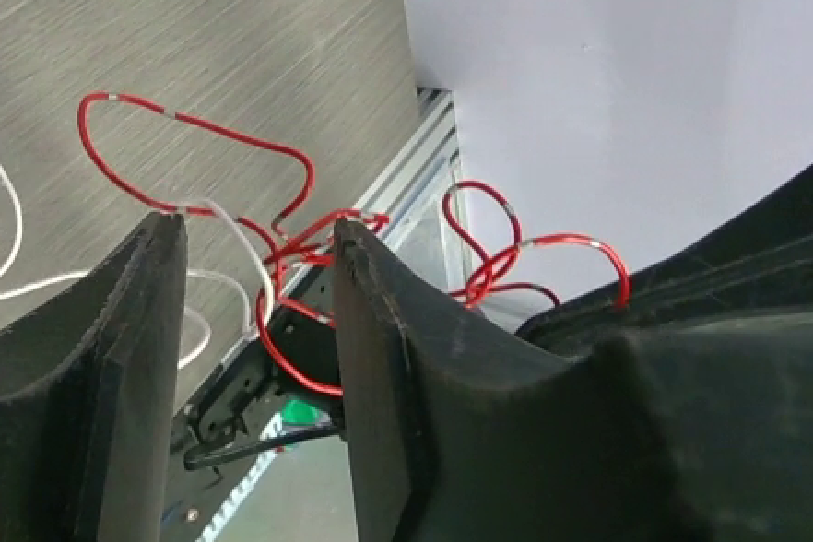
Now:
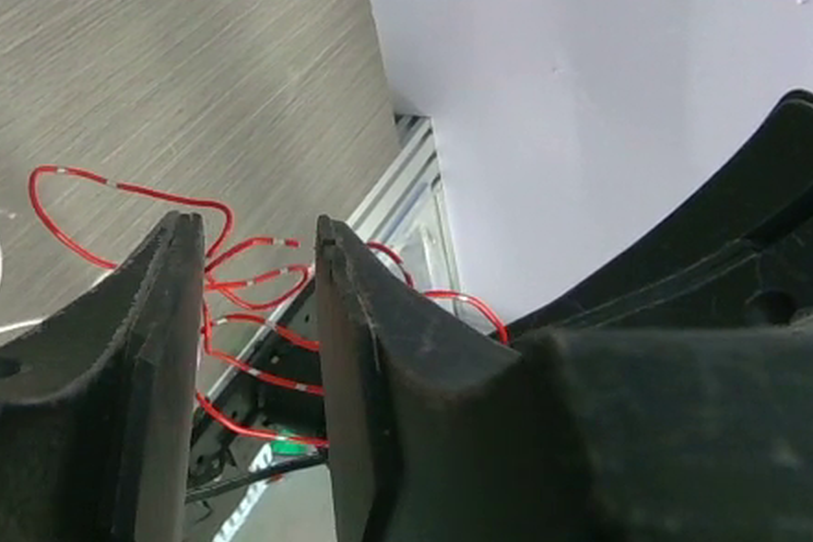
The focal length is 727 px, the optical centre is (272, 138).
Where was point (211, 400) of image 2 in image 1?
[224, 368]
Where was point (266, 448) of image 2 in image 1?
[276, 418]
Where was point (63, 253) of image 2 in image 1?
[84, 211]
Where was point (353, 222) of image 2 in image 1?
[370, 195]
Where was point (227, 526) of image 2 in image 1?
[236, 493]
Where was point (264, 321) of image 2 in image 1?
[279, 290]
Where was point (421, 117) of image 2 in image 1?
[442, 90]
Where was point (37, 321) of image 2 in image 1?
[56, 279]
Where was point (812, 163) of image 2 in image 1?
moved
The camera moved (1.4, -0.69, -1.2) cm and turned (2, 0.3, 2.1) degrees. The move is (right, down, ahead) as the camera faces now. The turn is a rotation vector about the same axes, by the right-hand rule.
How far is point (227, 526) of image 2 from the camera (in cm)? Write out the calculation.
Match in image 1: (236, 493)
Lens distortion: small
With the camera's turn undone = (236, 493) rotated by (-2, -0.3, -2.1) degrees = (245, 526)
Shift in x = 245 − 227 = 18 px
Pixels from centre = 245 − 272 = -27 px
Depth = (focal length × move right − pixels from centre × move ahead) ÷ shift = (727 × 1.4 − (-27) × (-1.2)) ÷ 18 = (1017.8 − 32.4) ÷ 18 = 985.4 ÷ 18 = 54.7 cm
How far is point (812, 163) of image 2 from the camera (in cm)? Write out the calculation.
Match in image 1: it moved, so can't triangulate
Estimated depth ≈ 16.8 cm
